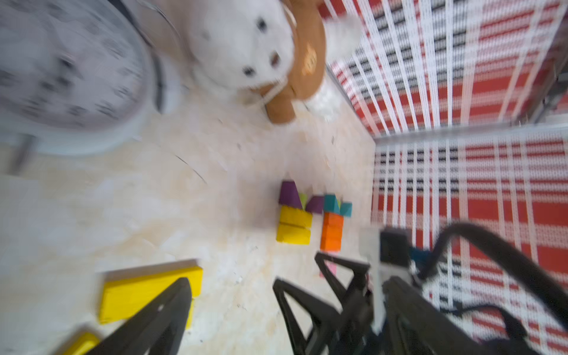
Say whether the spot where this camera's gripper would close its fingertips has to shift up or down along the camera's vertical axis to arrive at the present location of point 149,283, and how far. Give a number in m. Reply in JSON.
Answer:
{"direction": "down", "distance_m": 0.049}

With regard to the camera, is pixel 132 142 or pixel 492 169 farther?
pixel 492 169

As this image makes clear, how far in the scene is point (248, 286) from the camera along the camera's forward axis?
12.18 inches

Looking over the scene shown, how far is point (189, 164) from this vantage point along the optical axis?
0.240 metres

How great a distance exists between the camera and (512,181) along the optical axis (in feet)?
2.011

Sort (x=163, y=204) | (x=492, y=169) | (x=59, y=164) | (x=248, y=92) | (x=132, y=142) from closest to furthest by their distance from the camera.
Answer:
(x=59, y=164) < (x=132, y=142) < (x=163, y=204) < (x=248, y=92) < (x=492, y=169)

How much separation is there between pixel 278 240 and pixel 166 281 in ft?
0.618

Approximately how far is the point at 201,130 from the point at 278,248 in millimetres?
227

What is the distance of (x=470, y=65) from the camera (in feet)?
1.606

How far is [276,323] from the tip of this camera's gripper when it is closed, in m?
0.327

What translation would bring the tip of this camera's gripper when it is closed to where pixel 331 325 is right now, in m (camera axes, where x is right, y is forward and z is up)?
(0.038, 0.079, -0.072)

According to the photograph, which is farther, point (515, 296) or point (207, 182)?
point (515, 296)

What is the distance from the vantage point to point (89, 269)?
6.82 inches

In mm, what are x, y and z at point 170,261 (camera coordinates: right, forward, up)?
(-130, 223, -90)

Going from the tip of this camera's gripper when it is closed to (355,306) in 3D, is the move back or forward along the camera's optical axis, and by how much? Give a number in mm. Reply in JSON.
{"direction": "forward", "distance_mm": 104}

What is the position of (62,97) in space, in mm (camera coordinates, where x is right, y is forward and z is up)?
(-150, 133, 49)

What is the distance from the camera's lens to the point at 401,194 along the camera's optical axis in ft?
2.570

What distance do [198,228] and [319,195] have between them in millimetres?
273

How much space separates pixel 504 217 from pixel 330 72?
0.666 m

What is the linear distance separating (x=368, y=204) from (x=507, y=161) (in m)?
0.436

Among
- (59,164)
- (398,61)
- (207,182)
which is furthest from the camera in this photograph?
(398,61)

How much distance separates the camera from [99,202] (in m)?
0.178

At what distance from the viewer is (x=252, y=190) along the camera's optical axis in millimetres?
317

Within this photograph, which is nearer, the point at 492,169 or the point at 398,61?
the point at 398,61

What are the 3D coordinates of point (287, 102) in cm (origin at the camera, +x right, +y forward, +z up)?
(0.2, 31.3, 10.8)

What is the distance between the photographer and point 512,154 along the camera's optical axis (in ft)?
2.063

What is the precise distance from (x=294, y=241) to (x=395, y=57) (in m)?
0.502
